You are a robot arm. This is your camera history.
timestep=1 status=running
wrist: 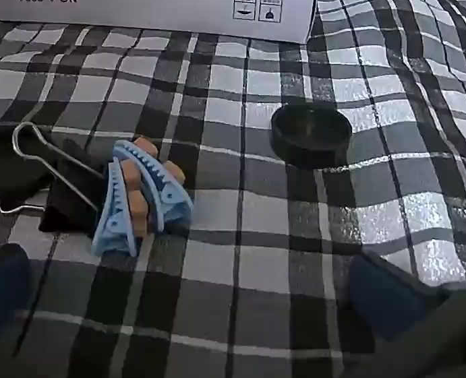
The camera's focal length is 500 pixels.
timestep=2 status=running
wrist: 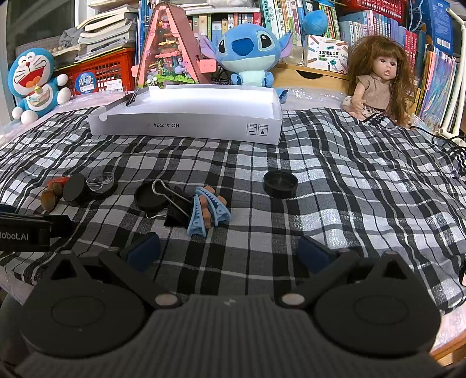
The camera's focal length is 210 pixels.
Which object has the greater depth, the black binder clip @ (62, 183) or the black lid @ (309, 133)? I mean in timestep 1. the black lid
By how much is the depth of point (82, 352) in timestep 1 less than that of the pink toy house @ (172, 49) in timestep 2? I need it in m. 0.294 m
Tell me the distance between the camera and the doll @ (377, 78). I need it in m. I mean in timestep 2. 0.384 m
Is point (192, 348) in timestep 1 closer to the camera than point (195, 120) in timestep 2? yes
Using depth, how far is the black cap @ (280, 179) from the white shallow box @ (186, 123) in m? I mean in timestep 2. 0.143 m
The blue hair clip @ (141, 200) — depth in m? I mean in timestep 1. 0.164 m
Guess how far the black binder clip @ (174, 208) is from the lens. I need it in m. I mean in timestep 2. 0.169 m
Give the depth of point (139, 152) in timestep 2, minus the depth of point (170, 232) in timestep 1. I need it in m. 0.077 m
